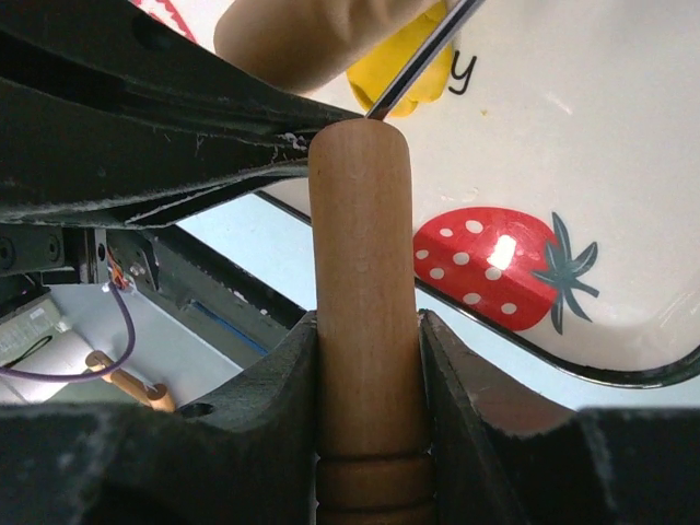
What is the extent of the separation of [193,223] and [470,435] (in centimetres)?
33.3

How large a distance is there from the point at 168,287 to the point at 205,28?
288mm

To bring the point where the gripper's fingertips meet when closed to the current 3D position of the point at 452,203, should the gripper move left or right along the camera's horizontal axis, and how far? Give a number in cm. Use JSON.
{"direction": "right", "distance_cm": 3.8}

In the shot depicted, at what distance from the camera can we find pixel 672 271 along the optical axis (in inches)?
6.57

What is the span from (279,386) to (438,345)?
0.133 ft

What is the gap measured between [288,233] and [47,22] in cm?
22.2

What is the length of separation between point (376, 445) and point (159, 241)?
0.366m

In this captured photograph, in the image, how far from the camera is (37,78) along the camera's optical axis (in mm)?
85

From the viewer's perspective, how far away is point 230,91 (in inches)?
4.80

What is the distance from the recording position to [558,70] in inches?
5.97

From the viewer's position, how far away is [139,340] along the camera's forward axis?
65.5 centimetres

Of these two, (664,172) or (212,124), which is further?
(664,172)

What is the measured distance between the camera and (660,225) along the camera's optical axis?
16.0 cm

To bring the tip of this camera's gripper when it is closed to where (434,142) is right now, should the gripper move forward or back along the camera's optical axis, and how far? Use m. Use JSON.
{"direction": "forward", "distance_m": 0.047}

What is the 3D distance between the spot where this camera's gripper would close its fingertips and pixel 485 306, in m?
0.090

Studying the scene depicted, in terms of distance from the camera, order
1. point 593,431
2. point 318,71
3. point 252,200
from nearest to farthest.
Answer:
point 593,431, point 318,71, point 252,200

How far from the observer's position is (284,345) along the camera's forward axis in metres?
0.112

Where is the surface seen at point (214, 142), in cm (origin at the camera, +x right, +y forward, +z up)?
(-3.4, 12.0, 3.0)

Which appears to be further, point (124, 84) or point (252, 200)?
point (252, 200)

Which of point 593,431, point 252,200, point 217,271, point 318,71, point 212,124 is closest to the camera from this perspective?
point 593,431

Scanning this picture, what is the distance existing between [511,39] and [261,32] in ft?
0.269

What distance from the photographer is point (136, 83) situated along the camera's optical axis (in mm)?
100

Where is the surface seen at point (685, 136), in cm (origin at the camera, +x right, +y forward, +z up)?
(10.5, 14.0, 4.0)

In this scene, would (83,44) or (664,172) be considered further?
(664,172)

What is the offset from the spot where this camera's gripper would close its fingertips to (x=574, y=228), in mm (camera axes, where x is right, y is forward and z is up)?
(81, 32, 31)

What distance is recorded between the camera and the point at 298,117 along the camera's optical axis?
0.138 meters

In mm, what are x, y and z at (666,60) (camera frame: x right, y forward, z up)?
(93, 132, 59)
